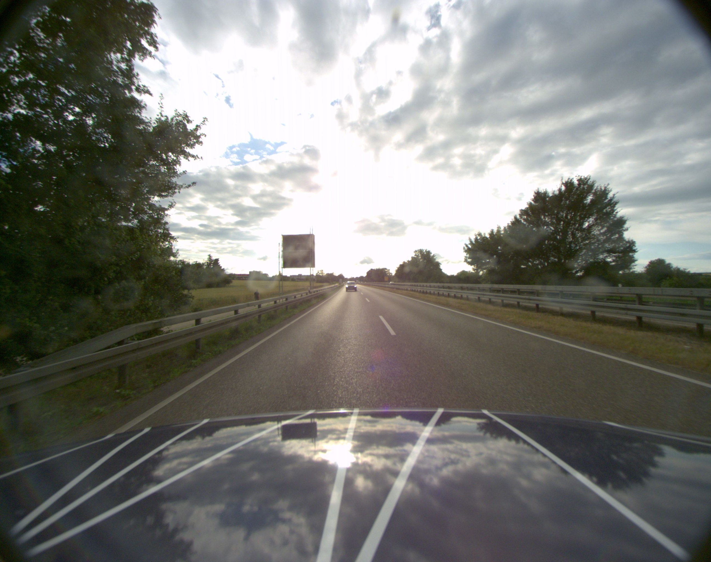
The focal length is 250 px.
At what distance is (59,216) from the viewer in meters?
5.12

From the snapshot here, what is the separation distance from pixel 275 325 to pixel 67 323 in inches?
219

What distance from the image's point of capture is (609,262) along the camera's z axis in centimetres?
2294

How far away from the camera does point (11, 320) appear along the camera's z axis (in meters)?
4.13

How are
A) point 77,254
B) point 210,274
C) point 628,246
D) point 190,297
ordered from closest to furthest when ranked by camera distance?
point 77,254 < point 190,297 < point 628,246 < point 210,274

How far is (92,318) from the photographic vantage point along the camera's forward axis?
5521 mm

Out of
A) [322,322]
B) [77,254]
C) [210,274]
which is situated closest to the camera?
[77,254]

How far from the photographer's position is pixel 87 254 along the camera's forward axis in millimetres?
5233

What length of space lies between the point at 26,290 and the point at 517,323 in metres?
12.3

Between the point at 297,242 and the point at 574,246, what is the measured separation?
26.6 m

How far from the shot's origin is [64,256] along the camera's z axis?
4.77 metres

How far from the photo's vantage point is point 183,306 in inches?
330

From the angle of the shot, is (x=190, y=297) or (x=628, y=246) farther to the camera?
(x=628, y=246)

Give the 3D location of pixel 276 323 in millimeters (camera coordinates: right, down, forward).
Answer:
(-3357, 1631, 10375)

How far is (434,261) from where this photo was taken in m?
68.2

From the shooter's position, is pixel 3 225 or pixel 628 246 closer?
pixel 3 225

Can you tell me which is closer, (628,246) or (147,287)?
(147,287)

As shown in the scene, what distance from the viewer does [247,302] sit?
2923cm

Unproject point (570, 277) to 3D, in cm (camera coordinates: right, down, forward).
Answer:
(2074, -66, 2426)

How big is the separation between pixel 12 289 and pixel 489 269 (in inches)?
1809

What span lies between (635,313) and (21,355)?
14018 millimetres

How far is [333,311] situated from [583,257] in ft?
89.9

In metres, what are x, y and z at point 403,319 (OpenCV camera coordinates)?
(1.96, 1.49, 10.54)
